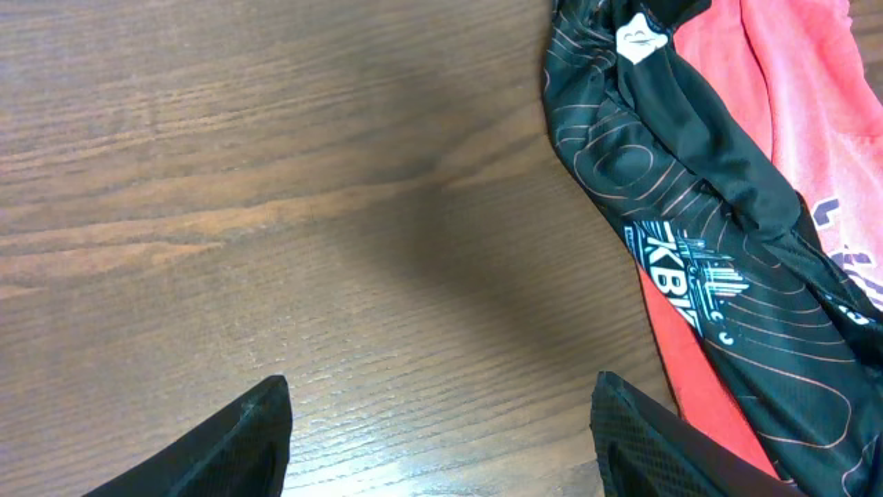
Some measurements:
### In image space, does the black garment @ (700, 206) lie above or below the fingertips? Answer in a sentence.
The black garment @ (700, 206) appears above the fingertips in the photo.

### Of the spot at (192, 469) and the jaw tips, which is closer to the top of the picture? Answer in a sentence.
The jaw tips are closer to the top edge than the spot at (192, 469).

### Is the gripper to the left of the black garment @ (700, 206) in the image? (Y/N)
Y

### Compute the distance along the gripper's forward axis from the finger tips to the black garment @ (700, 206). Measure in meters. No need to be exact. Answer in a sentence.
The gripper's remaining advance to be level with the black garment @ (700, 206) is 0.18 m.

